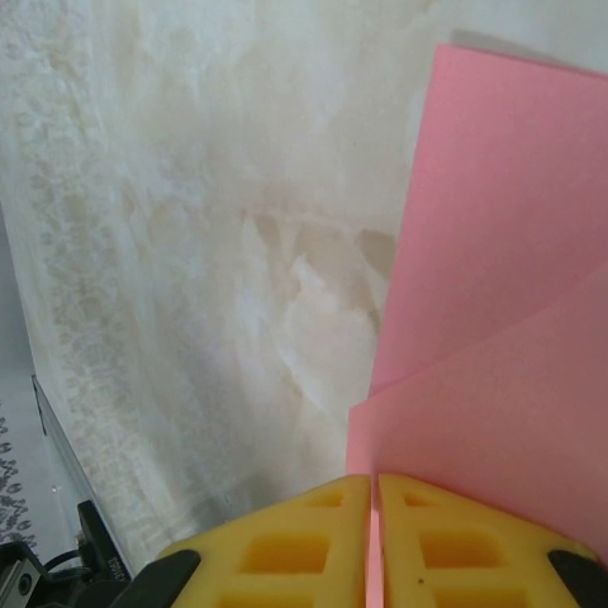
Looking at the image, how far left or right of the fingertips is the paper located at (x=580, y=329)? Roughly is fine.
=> It's 1 in right.
